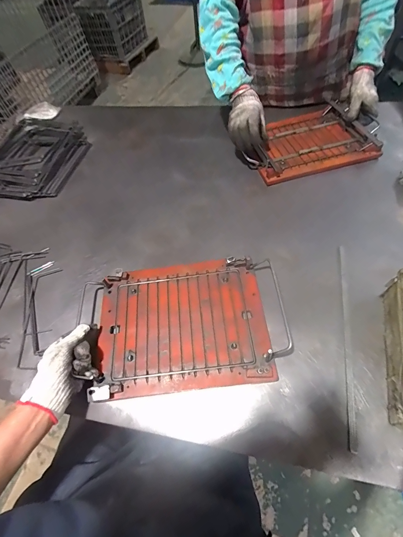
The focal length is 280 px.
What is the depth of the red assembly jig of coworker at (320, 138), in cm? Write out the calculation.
Opposite edges: (259, 173), (382, 143)
Real size ≈ 34.6 cm
Size in the image = √((382 - 259)² + (173 - 143)²) = 127 px
Depth = focal length · real size / size in the image = 280 · 34.6 / 127 = 76.3 cm
